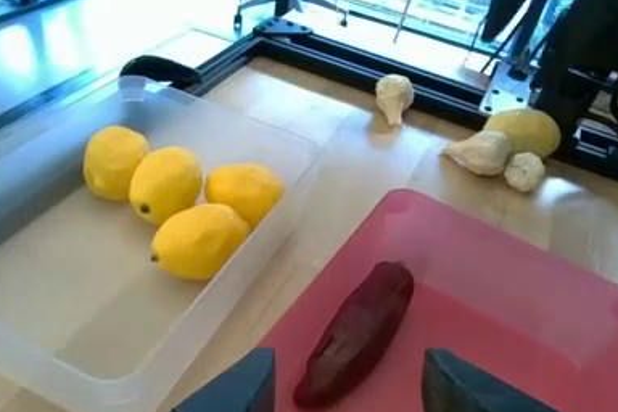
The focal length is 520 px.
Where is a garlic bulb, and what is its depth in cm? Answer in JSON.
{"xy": [396, 92], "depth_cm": 57.4}
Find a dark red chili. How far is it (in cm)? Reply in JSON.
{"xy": [359, 332], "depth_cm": 32.5}
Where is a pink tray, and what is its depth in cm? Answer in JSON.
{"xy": [531, 317], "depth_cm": 37.9}
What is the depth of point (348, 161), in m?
0.513
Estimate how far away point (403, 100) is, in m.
0.578
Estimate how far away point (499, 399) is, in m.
0.078
